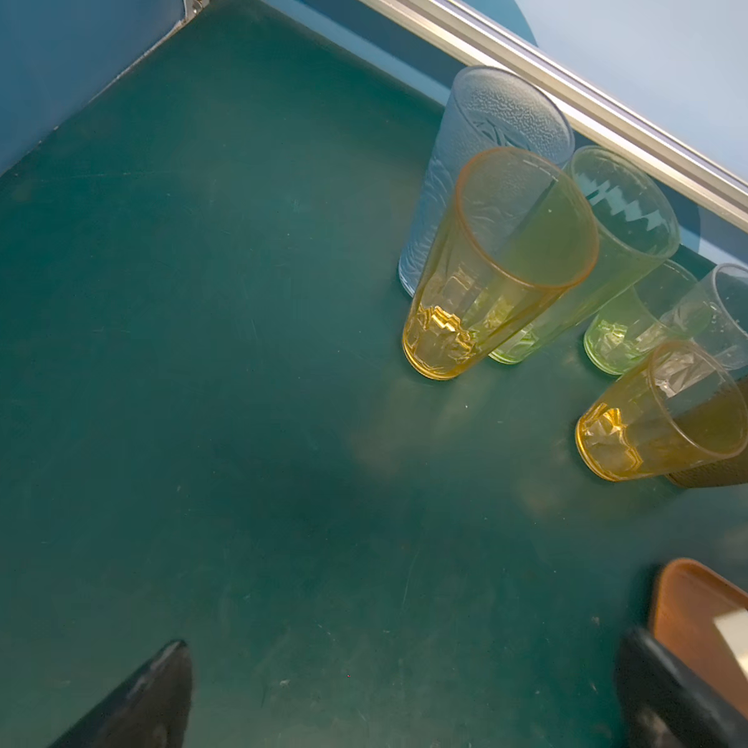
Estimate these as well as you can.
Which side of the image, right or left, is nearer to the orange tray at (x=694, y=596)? right
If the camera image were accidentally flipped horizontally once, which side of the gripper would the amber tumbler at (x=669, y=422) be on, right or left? left
